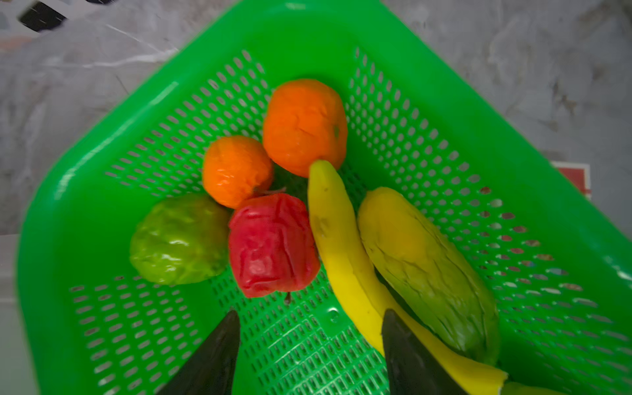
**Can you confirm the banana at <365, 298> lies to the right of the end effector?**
Yes

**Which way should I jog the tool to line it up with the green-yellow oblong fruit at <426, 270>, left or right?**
Right, judging by the image.

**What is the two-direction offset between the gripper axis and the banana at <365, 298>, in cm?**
Go 3.8 cm right and 3.7 cm down.

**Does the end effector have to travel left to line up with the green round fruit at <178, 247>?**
Yes

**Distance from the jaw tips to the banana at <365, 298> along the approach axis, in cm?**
4.2 cm along the approach axis.

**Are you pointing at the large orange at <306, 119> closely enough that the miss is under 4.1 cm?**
No

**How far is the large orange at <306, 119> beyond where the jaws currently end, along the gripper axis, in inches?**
3.4 in or so.

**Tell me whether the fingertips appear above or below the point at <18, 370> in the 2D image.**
In the 2D image, the fingertips are above the point at <18, 370>.

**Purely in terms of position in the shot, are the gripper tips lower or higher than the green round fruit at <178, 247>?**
The gripper tips are lower in the shot.

